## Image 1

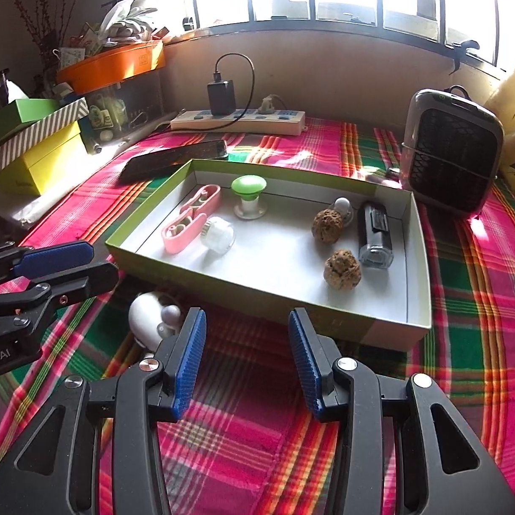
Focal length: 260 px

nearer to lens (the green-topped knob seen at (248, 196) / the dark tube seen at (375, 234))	The dark tube
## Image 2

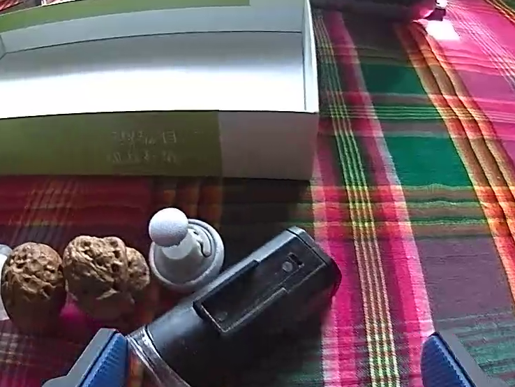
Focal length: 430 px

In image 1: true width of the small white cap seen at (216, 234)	2.7 centimetres
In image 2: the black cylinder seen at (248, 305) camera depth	12.3 centimetres
